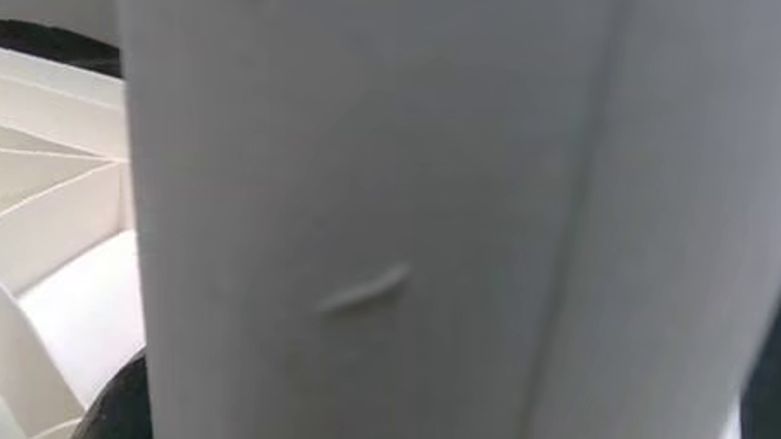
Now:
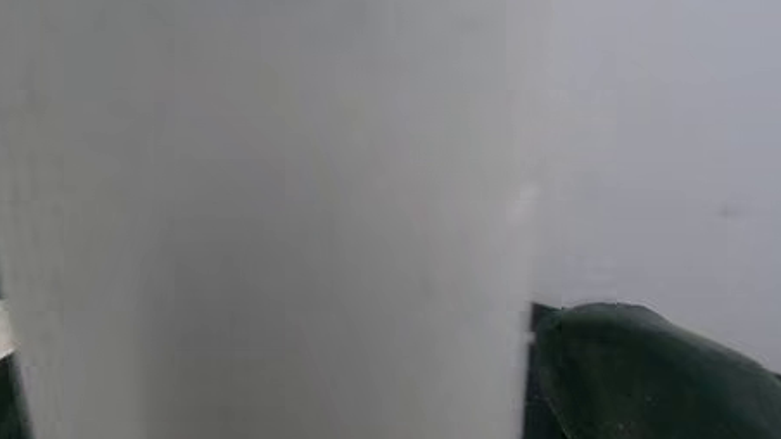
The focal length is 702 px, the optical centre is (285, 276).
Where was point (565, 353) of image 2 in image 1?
on the gripper
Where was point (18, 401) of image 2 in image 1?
on the gripper
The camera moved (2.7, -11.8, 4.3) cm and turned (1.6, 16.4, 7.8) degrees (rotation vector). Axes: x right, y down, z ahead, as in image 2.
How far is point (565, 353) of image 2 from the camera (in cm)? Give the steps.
In image 1: it moves with the camera, so can't triangulate
Estimated depth ≈ 8.7 cm
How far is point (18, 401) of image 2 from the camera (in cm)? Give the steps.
In image 1: it moves with the camera, so can't triangulate
Estimated depth ≈ 7.1 cm
